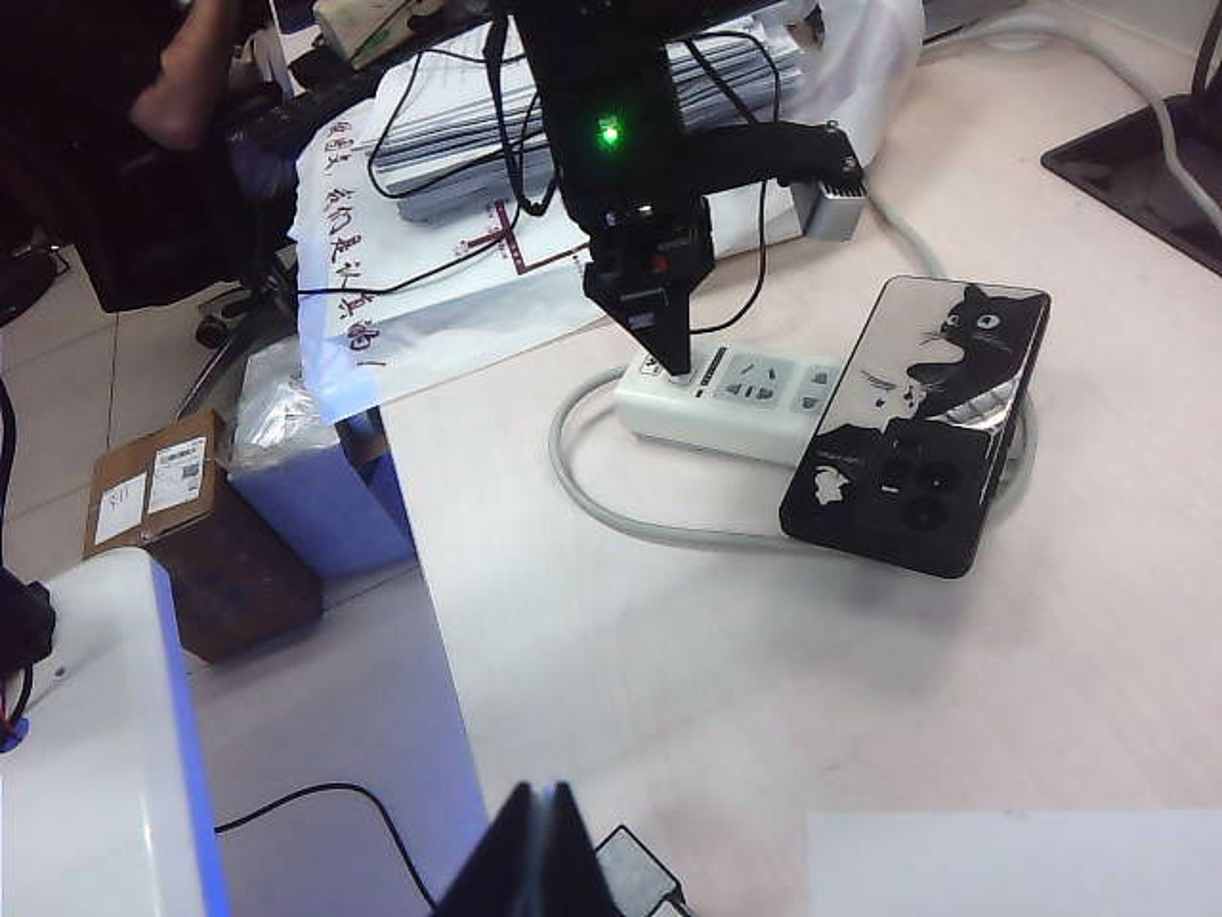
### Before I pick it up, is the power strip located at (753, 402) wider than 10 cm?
Nope

